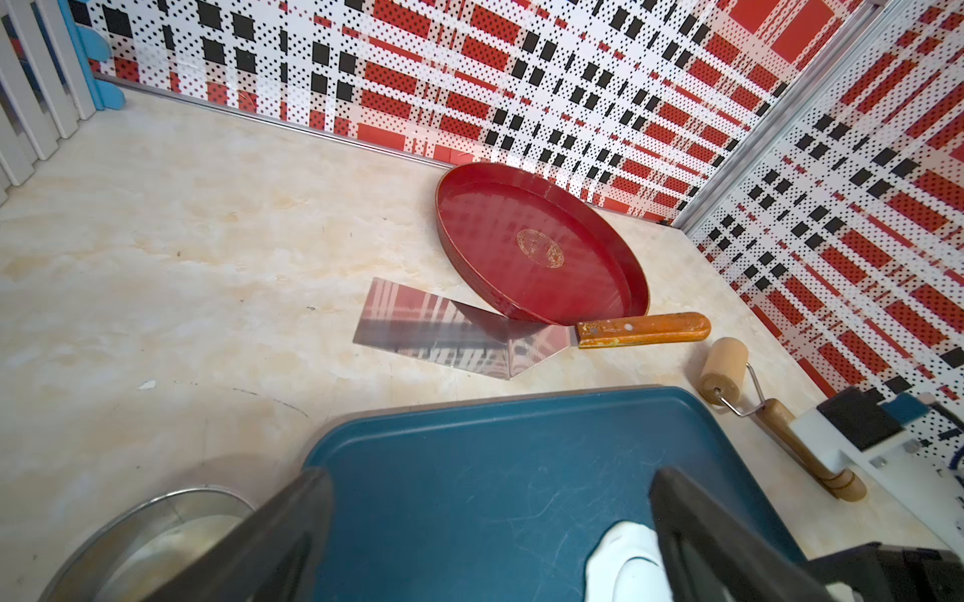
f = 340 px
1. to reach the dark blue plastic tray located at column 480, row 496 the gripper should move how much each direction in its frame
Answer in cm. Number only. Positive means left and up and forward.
+0.4, -11.6, +7.7
